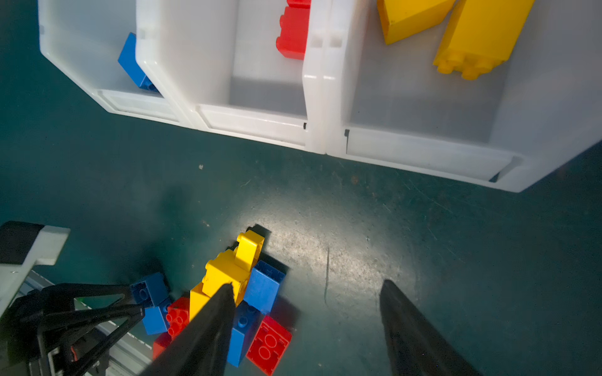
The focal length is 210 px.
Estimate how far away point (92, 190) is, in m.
0.296
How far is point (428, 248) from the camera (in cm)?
17.3
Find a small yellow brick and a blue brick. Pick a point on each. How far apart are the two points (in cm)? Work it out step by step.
Small yellow brick: at (224, 273), depth ≈ 20.2 cm
Blue brick: at (266, 278), depth ≈ 20.6 cm
Gap in the image plane ≈ 4.0 cm
Depth gap = 20.6 − 20.2 = 0.4 cm
Total distance = √(gap in the image plane² + depth gap²) = √(4.0² + 0.4²) = 4.0 cm
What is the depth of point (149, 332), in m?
0.270
